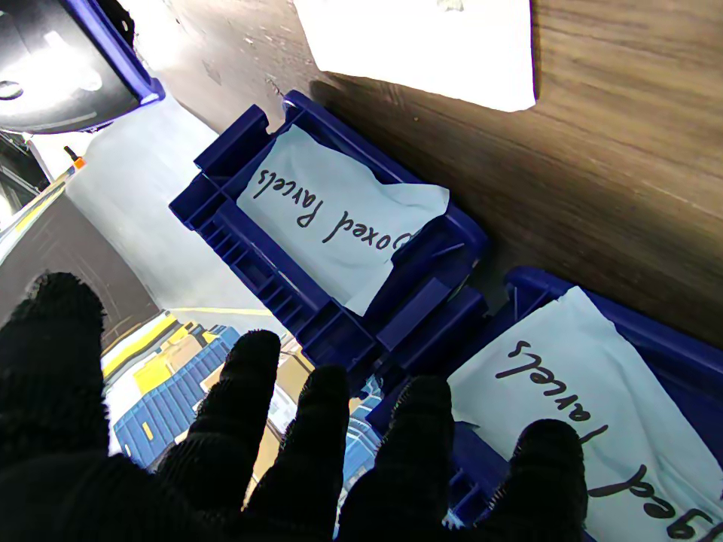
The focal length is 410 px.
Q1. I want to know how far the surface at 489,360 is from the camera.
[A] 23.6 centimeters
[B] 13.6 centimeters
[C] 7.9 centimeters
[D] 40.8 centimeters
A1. A

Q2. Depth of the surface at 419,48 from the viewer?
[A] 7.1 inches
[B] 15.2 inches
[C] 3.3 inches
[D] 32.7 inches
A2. A

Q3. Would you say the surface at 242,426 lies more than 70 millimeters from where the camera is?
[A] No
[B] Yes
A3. B

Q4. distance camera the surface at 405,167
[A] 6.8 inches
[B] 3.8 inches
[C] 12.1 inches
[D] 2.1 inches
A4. C

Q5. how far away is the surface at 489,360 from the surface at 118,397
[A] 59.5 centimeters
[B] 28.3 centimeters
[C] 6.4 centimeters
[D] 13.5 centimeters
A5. A

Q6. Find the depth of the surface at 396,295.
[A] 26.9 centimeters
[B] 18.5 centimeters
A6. A

